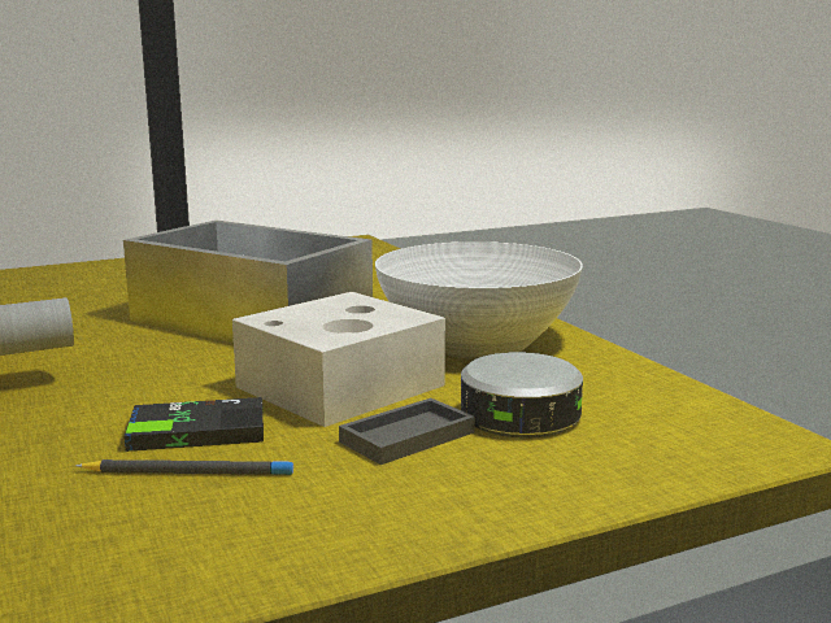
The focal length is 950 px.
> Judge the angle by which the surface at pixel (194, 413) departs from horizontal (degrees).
0°
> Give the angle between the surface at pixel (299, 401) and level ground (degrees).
90°
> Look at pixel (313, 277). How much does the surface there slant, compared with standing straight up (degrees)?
0°
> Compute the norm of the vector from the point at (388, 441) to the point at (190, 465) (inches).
5 inches
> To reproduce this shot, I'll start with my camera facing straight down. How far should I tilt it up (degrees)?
74°
